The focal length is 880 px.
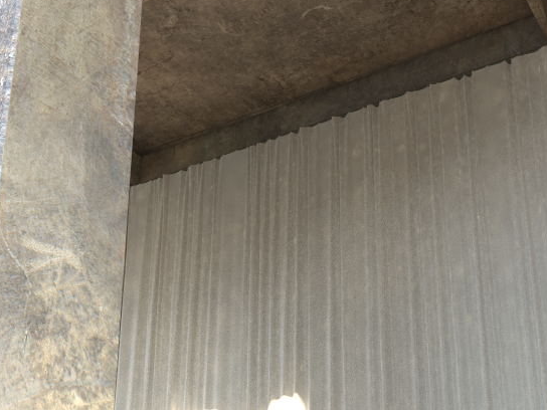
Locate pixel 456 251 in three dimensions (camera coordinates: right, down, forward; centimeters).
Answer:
(239, 61, 1155)

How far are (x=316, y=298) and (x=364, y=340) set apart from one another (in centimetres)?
106

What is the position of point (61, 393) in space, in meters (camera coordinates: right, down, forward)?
(-0.70, 0.62, 2.88)

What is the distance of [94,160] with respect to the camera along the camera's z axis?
335 centimetres

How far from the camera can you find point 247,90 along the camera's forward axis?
14295 mm

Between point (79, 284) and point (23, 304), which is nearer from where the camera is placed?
point (23, 304)

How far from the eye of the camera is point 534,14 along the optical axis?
464 inches

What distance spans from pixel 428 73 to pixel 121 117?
10.2 meters

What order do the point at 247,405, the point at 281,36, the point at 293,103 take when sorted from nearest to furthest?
1. the point at 247,405
2. the point at 281,36
3. the point at 293,103

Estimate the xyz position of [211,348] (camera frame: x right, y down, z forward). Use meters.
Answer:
(-0.93, 2.14, 13.14)

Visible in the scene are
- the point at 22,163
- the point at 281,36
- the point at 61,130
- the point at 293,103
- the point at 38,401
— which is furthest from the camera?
the point at 293,103

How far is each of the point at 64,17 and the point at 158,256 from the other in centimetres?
1123

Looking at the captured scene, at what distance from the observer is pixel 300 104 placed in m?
14.4

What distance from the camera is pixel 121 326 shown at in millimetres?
14381

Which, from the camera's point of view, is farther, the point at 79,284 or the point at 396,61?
the point at 396,61

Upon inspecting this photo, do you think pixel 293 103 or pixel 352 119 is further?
pixel 293 103

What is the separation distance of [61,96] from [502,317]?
852 centimetres

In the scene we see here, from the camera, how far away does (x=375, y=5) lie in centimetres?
1256

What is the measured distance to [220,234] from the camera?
14.0 m

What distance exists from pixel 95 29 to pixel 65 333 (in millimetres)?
1244

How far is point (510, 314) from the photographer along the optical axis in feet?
35.3

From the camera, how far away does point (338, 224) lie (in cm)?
1285

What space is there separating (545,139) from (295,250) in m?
3.83
